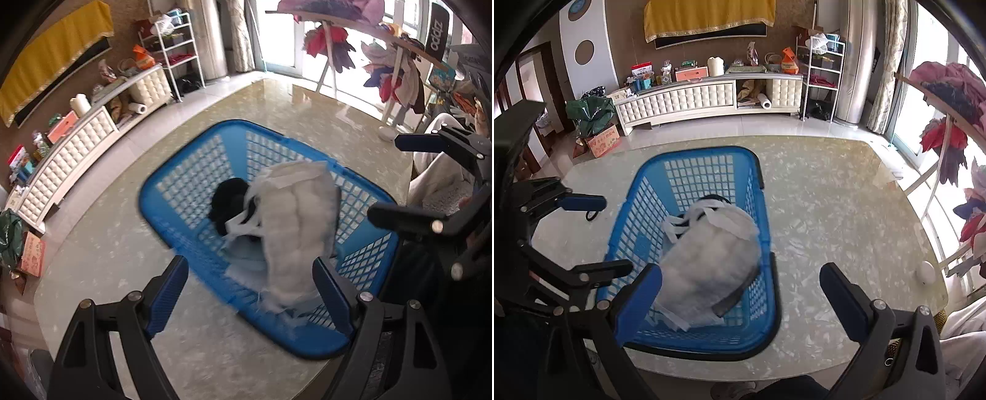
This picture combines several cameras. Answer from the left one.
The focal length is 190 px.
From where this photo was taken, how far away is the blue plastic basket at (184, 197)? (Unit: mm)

252

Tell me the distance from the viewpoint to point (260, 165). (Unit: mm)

271

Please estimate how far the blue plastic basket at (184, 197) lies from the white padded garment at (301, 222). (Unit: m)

0.160

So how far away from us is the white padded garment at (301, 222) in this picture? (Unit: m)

0.177

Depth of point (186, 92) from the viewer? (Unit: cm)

153.7

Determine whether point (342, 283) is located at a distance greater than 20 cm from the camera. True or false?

False

